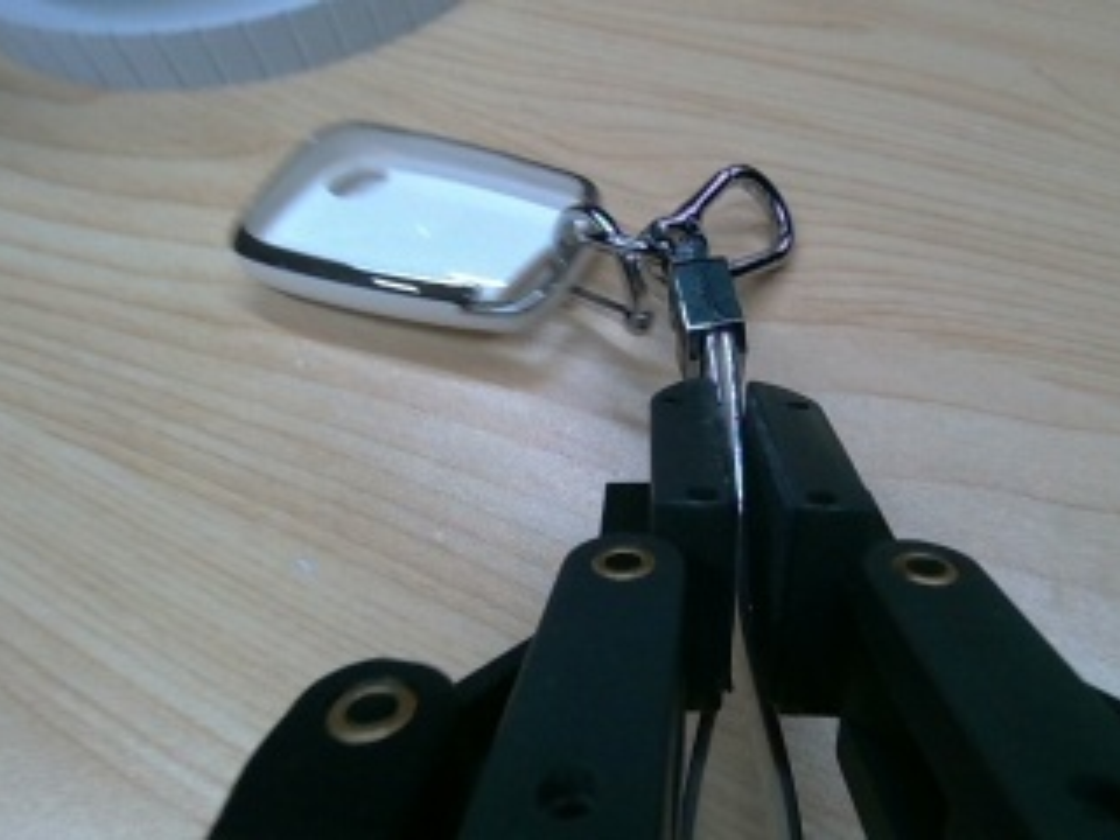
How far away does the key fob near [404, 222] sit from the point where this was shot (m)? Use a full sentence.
Relative to the camera, the key fob near [404, 222] sits at a depth of 0.151 m.
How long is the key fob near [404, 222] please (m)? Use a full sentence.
Judging from the image, the key fob near [404, 222] is about 0.068 m long.
